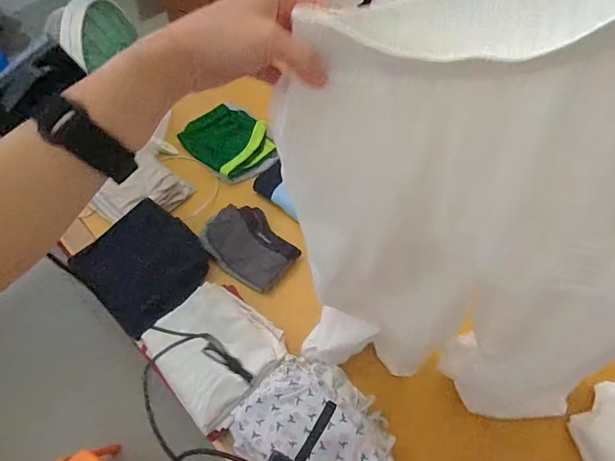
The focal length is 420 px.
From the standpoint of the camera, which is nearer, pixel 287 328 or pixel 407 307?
pixel 407 307

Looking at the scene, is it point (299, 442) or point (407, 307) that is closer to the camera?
point (407, 307)

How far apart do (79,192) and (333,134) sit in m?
0.199

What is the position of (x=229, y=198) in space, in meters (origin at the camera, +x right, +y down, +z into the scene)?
(-0.205, -0.084, 1.093)

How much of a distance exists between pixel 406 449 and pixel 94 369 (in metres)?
0.841

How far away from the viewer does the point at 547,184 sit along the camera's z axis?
0.315 meters

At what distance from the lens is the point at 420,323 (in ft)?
2.098

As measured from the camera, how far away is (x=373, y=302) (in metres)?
0.676

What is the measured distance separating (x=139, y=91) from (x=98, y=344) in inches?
42.16

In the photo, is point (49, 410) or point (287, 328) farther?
point (49, 410)

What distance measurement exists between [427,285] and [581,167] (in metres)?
0.275

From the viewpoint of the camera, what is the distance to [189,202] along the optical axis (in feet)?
3.538

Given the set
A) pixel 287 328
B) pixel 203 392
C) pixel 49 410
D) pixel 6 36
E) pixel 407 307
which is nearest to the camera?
pixel 407 307

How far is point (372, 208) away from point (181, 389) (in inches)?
22.87

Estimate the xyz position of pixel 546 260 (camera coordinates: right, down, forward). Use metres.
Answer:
(0.199, 0.025, 0.361)

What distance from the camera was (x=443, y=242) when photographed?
0.404 meters

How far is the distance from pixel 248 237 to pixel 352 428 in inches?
19.66

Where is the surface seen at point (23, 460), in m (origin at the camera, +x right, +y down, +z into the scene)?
(-0.744, 0.602, 1.091)

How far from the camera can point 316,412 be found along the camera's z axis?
723 millimetres

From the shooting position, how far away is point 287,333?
95.0cm

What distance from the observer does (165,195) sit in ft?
3.446

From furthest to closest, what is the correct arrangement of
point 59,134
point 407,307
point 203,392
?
1. point 203,392
2. point 407,307
3. point 59,134

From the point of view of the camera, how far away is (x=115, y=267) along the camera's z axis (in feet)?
3.238
